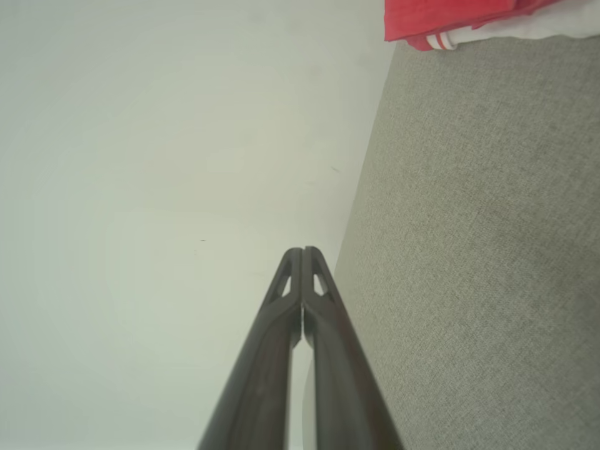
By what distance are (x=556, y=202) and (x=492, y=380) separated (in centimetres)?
10.0

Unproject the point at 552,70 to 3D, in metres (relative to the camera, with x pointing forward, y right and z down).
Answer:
(0.150, 0.126, -0.078)

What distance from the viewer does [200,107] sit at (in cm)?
47.8

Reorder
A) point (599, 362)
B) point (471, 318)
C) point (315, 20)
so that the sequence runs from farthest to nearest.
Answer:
point (315, 20) > point (471, 318) > point (599, 362)

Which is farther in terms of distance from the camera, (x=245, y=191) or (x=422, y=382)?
(x=245, y=191)

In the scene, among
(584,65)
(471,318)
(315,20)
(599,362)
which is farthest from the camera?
(315,20)

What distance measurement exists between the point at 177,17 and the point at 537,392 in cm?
54.6

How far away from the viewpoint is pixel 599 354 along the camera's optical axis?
0.363 feet

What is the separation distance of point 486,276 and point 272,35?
444 millimetres

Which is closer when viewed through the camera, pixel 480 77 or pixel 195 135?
pixel 480 77

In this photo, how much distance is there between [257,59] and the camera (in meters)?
0.468

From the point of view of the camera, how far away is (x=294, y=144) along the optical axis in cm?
51.6

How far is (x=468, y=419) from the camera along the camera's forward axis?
170 millimetres

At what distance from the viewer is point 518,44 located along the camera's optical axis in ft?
0.577

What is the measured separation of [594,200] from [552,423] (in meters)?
0.101

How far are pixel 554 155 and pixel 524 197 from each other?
24mm

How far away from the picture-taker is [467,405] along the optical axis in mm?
173

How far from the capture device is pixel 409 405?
0.750 feet

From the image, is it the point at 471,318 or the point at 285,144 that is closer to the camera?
the point at 471,318

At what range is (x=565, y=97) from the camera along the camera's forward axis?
141mm

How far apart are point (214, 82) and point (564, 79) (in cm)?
43.4

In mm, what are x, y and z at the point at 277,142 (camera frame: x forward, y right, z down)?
(511, -37, -134)

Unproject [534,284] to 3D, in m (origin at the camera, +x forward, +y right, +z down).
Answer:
(0.144, 0.116, 0.029)
